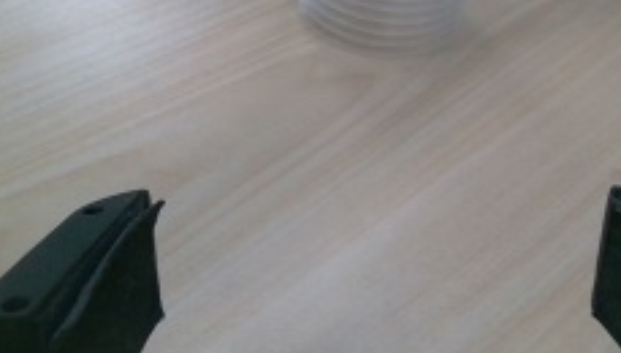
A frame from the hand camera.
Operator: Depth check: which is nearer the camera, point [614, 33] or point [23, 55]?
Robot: Going with point [23, 55].
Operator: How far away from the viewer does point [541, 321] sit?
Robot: Estimated at 6.5 in.
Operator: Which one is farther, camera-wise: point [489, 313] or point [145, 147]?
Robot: Looks like point [145, 147].
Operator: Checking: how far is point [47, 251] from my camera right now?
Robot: The camera is 3.1 in from point [47, 251].
